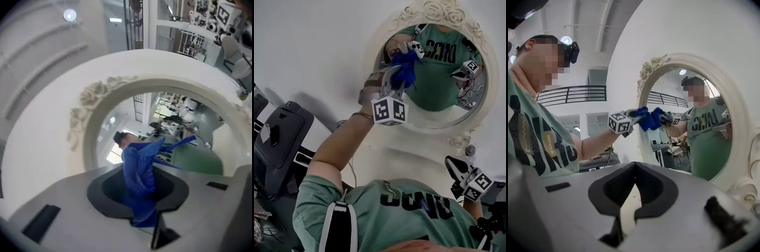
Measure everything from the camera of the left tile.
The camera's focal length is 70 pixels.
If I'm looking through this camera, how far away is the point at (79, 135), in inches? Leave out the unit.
5.9
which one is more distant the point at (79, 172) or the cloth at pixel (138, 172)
point at (79, 172)
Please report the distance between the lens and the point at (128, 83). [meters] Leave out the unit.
0.229
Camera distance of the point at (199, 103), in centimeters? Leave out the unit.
212.1
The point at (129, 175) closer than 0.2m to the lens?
Yes
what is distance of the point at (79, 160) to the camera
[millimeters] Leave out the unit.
126
